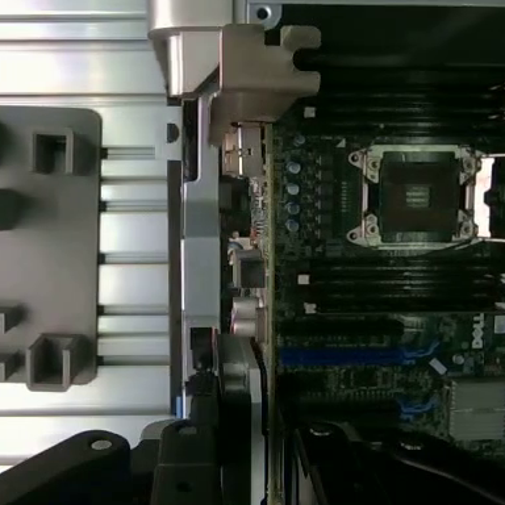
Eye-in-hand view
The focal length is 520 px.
Quick check: width of the cpu socket at (417, 192)? Reply in plain English. Answer: The physical width of the cpu socket at (417, 192) comes out to 8.0 centimetres.
If you stretched a string from the cpu socket at (417, 192) straight to the motherboard at (432, 234), how long would it be? Reply in plain English. Answer: From the cpu socket at (417, 192) to the motherboard at (432, 234) it is 3.3 centimetres.
When you look at this picture and think about how far things are from the camera, which would you say is nearer, the silvery-tan bracket at (262, 83) or the motherboard at (432, 234)? Reply in plain English. Answer: From the camera's viewpoint, the closer of the silvery-tan bracket at (262, 83) and the motherboard at (432, 234) is the silvery-tan bracket.
I want to know how far the cpu socket at (417, 192) is from the camera. Reply in plain English. Answer: Seen from the camera, the cpu socket at (417, 192) lies at a depth of 37.4 centimetres.
